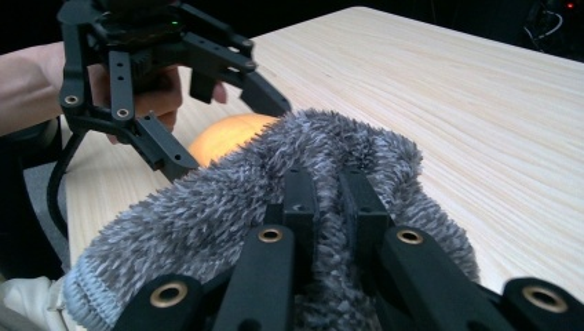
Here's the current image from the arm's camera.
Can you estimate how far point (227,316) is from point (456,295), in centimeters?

3.9 cm

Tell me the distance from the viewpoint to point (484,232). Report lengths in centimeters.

21.8 cm

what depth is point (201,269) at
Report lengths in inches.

3.2 in

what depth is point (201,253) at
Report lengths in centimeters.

8.1 cm

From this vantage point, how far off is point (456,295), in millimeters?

51 mm

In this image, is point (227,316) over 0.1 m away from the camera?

No

